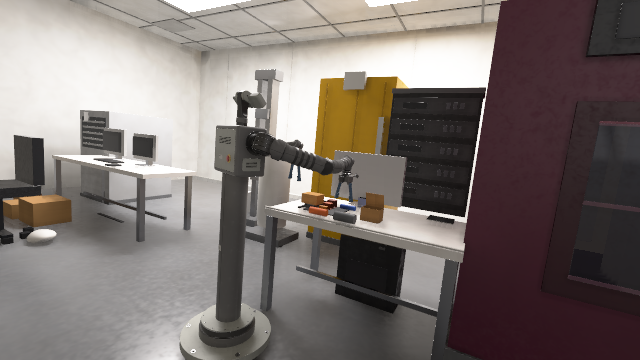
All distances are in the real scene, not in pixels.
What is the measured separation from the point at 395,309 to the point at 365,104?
2178mm

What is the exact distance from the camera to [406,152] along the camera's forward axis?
251.7cm

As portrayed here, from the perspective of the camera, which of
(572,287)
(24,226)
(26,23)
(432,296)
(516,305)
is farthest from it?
(26,23)

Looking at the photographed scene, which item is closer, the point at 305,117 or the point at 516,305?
the point at 516,305

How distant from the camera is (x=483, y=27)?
15.187 feet

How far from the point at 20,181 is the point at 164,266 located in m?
2.00

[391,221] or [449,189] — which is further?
[449,189]

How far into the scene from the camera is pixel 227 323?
68.05 inches

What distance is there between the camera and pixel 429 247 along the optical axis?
1546 mm

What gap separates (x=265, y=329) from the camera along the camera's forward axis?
1.85 meters

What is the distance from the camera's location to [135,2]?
5.03 m

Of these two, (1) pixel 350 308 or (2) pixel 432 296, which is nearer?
(1) pixel 350 308

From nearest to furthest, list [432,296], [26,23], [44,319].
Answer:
[44,319] → [432,296] → [26,23]

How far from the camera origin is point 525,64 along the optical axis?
4.789ft

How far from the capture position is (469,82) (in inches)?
187.89

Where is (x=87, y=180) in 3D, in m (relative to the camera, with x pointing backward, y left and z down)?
(-4.854, 3.882, 0.008)

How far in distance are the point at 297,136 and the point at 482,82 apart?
11.873 feet

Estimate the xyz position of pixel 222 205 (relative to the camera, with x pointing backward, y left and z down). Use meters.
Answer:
(-1.668, 0.559, 0.146)

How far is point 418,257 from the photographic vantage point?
137.47 inches

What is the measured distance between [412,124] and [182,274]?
2387mm

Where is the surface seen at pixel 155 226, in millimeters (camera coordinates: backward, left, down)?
(-3760, 2128, 601)

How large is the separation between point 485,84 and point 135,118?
5.69 meters

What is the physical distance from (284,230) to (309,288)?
1350 mm
